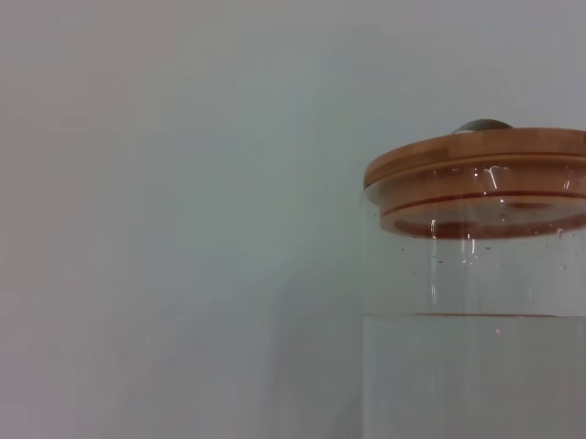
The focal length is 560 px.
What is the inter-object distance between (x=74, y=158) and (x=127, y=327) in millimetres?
140

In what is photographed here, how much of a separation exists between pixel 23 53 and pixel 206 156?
0.562 ft

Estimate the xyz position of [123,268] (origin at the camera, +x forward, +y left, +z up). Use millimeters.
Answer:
(427, 129, -37)

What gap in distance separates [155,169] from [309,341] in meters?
0.18

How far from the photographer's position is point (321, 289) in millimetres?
433

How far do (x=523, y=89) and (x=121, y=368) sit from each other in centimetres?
39.5

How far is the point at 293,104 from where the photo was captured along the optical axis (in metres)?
0.47

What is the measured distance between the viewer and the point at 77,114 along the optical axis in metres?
0.45

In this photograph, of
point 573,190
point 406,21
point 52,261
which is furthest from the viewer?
point 406,21

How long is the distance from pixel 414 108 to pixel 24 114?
31.6 cm

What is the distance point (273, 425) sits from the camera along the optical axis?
409 millimetres

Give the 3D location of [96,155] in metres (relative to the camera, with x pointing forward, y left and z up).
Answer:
(0.444, 0.155, 0.051)

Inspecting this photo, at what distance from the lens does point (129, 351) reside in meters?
0.41

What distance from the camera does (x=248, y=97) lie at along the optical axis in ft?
1.52

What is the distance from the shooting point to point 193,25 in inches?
18.67

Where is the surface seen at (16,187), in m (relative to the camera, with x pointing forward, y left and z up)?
(0.432, 0.213, 0.025)

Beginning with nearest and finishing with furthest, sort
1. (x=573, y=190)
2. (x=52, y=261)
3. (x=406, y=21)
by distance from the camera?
(x=573, y=190) < (x=52, y=261) < (x=406, y=21)

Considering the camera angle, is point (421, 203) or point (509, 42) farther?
point (509, 42)

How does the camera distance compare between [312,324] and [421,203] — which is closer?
[421,203]

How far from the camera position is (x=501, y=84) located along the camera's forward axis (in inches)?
18.90

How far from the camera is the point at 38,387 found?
1.324ft

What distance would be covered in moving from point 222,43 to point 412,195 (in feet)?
0.82
